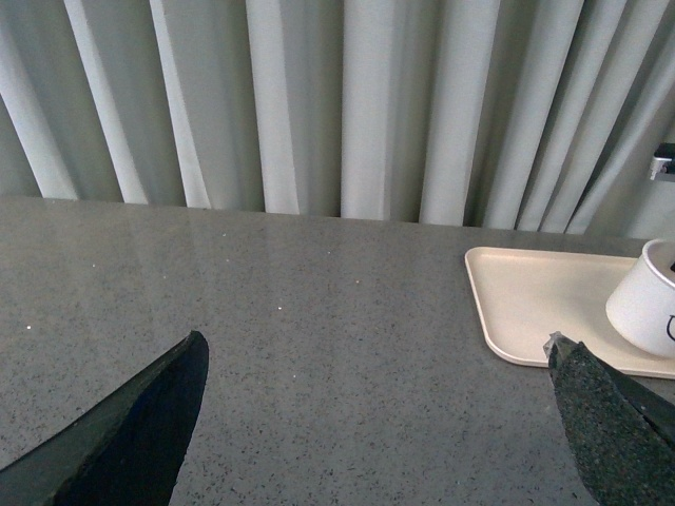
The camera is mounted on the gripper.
Along the gripper's forward direction, how far do the fingertips have left to the mug at (647,300) in centimeters? Answer: 23
Sideways adjustment for the mug at (647,300) in centimeters? Answer: right 28
